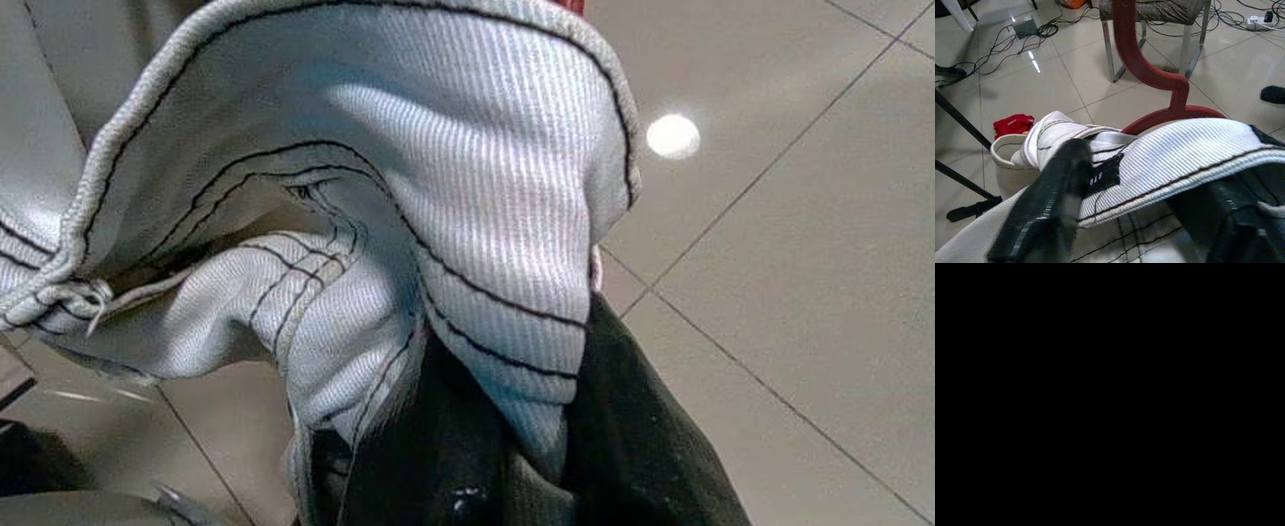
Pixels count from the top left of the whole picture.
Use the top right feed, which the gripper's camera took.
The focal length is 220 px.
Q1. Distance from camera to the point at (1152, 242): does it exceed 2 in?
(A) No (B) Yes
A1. (B) Yes

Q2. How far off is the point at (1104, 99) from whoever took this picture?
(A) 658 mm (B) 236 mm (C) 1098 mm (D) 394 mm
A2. (C) 1098 mm

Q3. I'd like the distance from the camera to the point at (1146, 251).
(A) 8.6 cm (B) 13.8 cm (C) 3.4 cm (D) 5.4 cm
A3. (A) 8.6 cm

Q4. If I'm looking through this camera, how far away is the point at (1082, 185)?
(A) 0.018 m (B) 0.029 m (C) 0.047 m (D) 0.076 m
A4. (D) 0.076 m

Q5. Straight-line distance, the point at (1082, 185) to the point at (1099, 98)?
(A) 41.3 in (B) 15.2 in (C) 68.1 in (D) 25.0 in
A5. (A) 41.3 in

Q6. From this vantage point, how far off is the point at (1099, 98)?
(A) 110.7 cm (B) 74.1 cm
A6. (A) 110.7 cm

